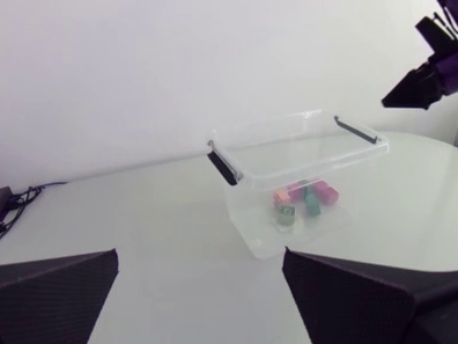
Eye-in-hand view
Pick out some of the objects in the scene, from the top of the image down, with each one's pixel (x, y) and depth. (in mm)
1. clear plastic box: [296, 177]; 312 mm
2. pink block: [324, 192]; 375 mm
3. pink block: [296, 192]; 350 mm
4. pink block: [280, 197]; 342 mm
5. green block: [312, 205]; 387 mm
6. green block: [286, 213]; 382 mm

